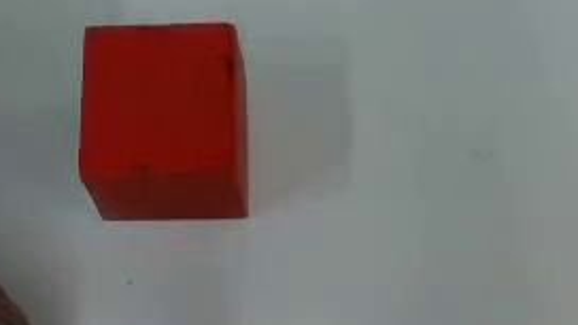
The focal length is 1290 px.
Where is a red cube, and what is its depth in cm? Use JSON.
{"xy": [162, 98], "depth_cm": 39.3}
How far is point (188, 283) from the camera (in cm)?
42.1
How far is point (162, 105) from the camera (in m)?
0.392
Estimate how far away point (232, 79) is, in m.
0.396
